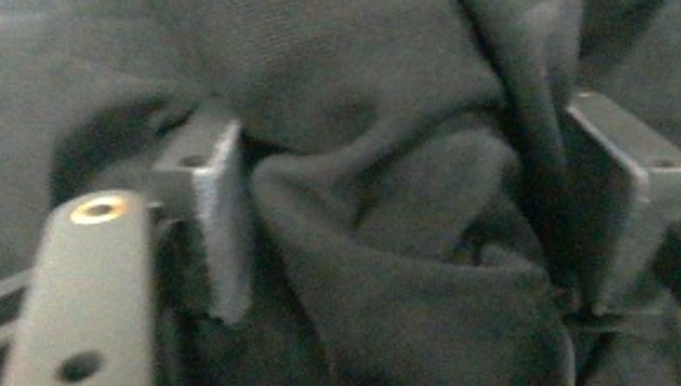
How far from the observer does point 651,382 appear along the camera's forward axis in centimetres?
9.2

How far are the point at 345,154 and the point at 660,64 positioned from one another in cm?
7.3

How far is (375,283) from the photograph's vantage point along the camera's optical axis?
8.7 centimetres

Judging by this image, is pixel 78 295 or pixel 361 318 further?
pixel 361 318

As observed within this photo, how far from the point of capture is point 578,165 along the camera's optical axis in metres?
0.093

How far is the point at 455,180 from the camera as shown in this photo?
88mm

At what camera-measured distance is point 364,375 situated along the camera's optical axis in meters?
0.089

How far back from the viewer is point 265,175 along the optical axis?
3.64 inches

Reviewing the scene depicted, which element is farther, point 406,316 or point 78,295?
point 406,316

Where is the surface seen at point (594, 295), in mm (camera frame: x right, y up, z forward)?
(46, -19, 91)

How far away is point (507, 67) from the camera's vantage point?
0.090 m

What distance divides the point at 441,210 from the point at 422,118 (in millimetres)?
16

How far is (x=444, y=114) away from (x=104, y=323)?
0.060 m

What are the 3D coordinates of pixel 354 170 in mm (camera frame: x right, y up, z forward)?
(3, 4, 89)

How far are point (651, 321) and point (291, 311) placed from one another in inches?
2.62

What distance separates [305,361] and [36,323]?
45 millimetres

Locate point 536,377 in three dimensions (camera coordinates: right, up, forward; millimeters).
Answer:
(34, -32, 89)

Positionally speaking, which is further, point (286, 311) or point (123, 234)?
point (286, 311)

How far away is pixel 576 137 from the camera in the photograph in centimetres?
9.3

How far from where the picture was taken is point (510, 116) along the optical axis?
95 millimetres

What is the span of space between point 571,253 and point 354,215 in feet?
0.140
